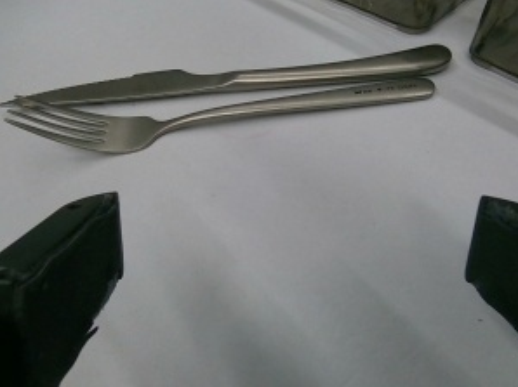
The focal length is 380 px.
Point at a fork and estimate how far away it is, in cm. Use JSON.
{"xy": [91, 131], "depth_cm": 18.6}
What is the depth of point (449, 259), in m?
0.127
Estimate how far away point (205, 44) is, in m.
0.221
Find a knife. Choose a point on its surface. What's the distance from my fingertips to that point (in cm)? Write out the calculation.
Where the fingertips would meet: at (284, 200), depth ≈ 11.2 cm
Knife: at (423, 61), depth ≈ 18.2 cm
Forward = object depth − fingertip depth = 18.2 − 11.2 = 7.0 cm
Right of the fingertips ≈ 7.3 cm
Down from the fingertips ≈ -6.3 cm
Straight-line distance = √(forward² + right² + down²) = √(7.0² + 7.3² + (-6.3)²) = 11.9 cm
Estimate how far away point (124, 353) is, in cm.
12.2
